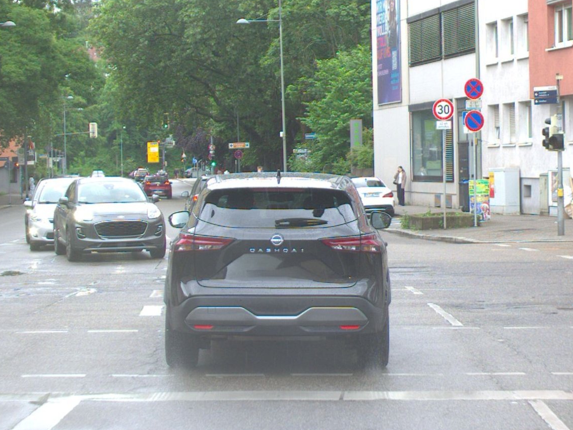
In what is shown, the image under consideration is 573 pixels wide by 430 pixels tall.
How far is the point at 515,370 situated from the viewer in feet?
47.0

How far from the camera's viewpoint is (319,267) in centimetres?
1294

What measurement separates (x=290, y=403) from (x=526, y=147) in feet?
147

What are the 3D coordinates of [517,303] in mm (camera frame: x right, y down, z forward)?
(2814, 1067, 20979)

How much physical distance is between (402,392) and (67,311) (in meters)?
8.29

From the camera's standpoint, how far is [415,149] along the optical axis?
71.2 m

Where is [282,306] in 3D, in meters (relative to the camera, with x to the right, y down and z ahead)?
(-0.03, 0.68, 12.97)

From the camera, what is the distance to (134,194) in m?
33.6

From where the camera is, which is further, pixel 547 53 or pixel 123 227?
pixel 547 53

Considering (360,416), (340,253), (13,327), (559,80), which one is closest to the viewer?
(360,416)

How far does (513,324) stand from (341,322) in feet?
19.5

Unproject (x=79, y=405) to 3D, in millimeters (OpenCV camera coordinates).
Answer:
(-1447, 1318, 12111)

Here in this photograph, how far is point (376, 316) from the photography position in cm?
1304

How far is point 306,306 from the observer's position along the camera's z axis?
13.0 meters

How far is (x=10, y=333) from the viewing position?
17.5 m

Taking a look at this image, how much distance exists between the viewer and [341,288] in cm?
1305

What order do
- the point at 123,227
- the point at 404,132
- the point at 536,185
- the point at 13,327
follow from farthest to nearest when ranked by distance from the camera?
1. the point at 404,132
2. the point at 536,185
3. the point at 123,227
4. the point at 13,327

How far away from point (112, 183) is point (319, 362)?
2091 cm

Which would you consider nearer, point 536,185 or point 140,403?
point 140,403

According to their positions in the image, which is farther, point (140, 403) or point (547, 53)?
point (547, 53)

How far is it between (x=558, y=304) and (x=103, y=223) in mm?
12554

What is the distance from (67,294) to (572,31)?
30745 millimetres

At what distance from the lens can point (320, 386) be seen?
13.3 m
